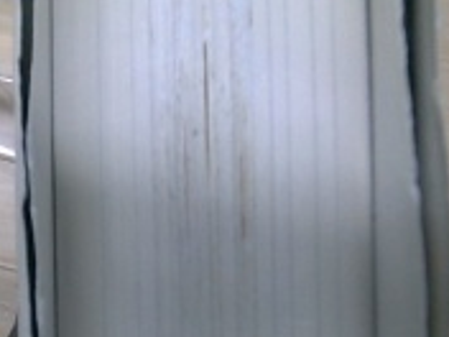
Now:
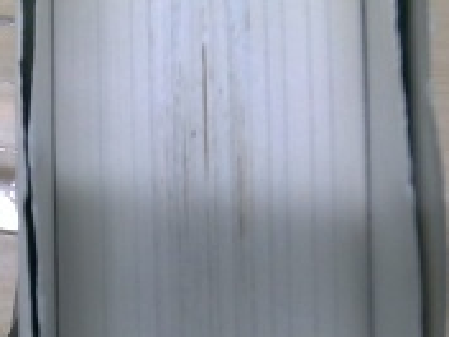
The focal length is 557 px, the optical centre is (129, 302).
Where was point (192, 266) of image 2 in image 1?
moved
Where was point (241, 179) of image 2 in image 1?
moved
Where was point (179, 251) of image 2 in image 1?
moved
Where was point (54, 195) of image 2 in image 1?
moved
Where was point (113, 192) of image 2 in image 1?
moved
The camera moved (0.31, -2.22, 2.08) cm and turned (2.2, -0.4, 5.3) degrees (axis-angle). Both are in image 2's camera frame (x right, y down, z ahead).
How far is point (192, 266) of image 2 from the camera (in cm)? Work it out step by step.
Match in image 1: it moved, so can't triangulate
Depth by eye ~ 6.3 cm
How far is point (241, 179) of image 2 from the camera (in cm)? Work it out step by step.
Match in image 1: it moved, so can't triangulate
Depth by eye ~ 6.2 cm
